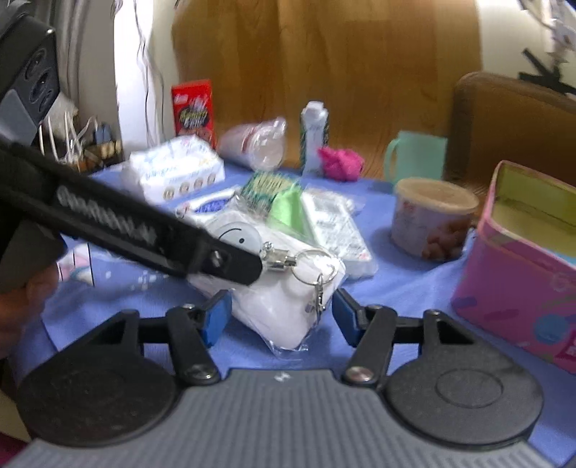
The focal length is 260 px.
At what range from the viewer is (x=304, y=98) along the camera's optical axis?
0.520 metres

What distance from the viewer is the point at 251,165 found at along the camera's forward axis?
48.0 cm

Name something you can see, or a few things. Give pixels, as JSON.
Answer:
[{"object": "metal key ring", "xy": [310, 265]}]

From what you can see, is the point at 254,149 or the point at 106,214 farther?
the point at 254,149

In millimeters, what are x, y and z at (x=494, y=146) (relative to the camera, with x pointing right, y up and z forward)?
(366, 136, 324)

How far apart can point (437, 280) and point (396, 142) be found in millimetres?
239

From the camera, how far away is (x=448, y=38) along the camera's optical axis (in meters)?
0.306

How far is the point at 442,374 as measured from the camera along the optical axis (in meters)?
0.047

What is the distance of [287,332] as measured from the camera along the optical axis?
0.119 metres

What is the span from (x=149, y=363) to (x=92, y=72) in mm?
1067

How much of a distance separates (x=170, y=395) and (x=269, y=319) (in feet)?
0.261

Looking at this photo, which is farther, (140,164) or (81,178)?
(140,164)

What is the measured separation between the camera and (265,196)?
0.251m

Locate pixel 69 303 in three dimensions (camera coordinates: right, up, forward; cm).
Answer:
(-19.0, -7.0, 17.0)

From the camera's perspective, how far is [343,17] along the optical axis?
38.6 cm

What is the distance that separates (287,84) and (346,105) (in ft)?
0.469

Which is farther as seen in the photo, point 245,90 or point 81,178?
point 245,90

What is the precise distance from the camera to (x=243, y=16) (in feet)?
1.558
